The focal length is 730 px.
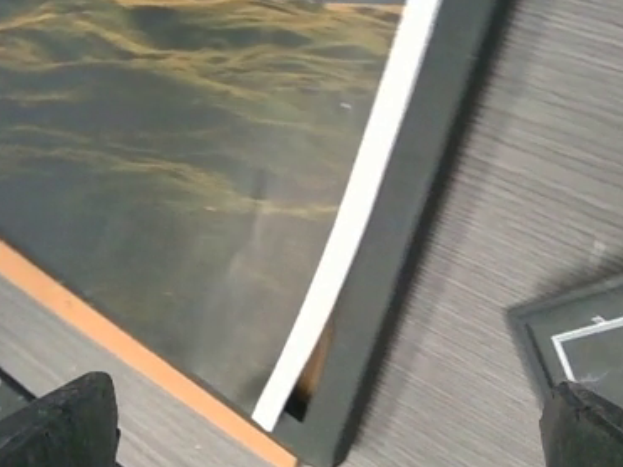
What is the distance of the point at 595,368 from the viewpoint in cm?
25.1

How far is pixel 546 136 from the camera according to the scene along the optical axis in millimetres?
268

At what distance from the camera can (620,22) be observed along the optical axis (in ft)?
0.81

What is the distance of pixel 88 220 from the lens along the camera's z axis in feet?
1.34

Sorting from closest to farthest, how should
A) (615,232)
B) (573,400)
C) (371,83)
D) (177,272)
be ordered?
1. (573,400)
2. (615,232)
3. (371,83)
4. (177,272)

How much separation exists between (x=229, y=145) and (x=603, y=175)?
0.17m

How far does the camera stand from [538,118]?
26.9cm

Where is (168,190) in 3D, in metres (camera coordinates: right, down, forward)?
(-0.072, -0.021, 0.376)

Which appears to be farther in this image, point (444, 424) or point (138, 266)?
point (138, 266)

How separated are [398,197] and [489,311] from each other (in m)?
0.06

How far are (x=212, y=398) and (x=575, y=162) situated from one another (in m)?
0.21

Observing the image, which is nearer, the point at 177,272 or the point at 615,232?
the point at 615,232

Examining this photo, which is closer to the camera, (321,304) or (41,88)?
(321,304)

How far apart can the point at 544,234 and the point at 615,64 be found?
65 millimetres

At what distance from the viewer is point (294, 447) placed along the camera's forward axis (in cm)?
34.3

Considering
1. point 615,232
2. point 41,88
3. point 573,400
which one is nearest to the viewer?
point 573,400

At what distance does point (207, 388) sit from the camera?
0.37 meters

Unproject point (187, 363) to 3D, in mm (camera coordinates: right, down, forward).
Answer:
(-64, 68, 375)

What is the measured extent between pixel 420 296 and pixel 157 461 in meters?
0.23

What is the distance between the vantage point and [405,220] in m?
0.30

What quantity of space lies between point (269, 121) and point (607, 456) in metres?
0.25

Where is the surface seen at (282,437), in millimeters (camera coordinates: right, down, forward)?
(-14, 99, 345)

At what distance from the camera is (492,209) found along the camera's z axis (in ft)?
0.94
